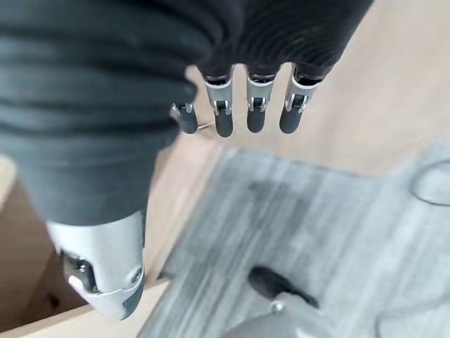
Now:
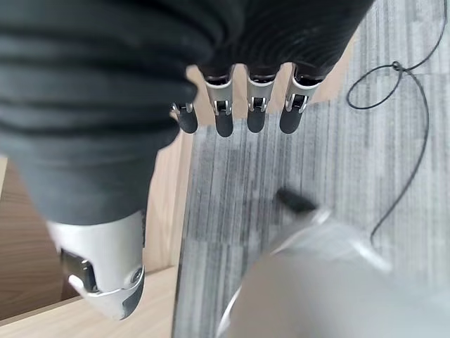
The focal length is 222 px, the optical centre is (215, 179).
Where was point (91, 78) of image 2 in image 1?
on the gripper
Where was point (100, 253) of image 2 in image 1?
on the gripper
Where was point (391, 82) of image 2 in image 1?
[446, 180]
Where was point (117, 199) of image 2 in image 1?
on the gripper
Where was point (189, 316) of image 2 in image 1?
[156, 315]
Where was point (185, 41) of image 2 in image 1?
on the gripper
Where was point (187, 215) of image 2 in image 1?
[186, 224]
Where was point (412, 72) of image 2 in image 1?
out of view
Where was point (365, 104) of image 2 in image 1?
[407, 192]
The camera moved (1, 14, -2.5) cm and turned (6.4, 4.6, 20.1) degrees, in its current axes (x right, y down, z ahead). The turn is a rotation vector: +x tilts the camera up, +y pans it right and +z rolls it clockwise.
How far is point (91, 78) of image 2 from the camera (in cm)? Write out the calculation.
Same point in image 1: it moves with the camera, so can't triangulate
Estimated depth ≈ 4.3 cm
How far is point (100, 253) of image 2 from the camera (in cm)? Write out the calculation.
Same point in image 1: it moves with the camera, so can't triangulate
Estimated depth ≈ 6.3 cm
